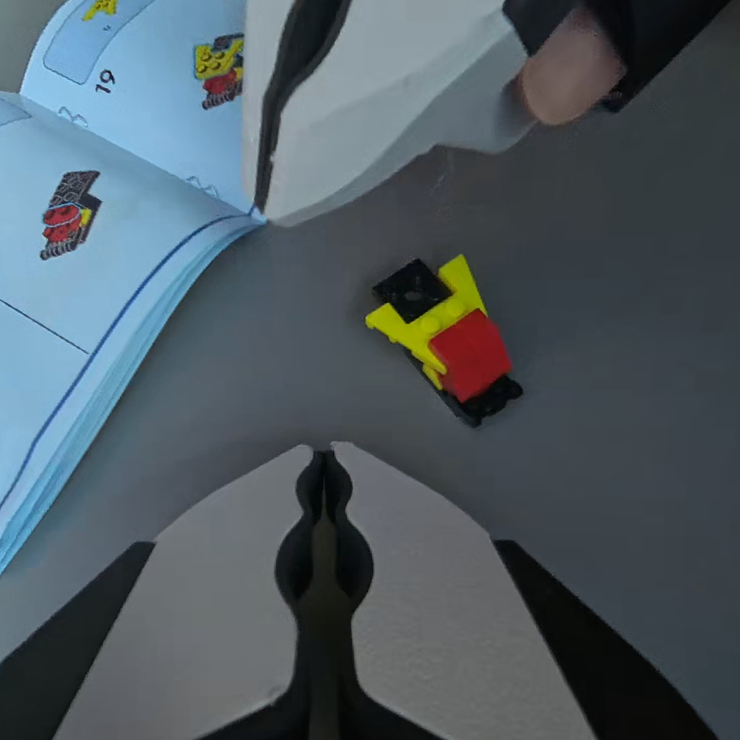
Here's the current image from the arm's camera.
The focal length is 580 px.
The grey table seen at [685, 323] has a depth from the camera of 0.173 m.
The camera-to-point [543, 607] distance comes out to 0.079 m.
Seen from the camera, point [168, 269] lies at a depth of 0.160 m.
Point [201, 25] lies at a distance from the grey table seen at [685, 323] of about 0.180 m.
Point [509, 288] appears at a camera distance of 0.178 m.
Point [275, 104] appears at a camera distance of 0.121 m.
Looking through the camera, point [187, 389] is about 0.164 m away.
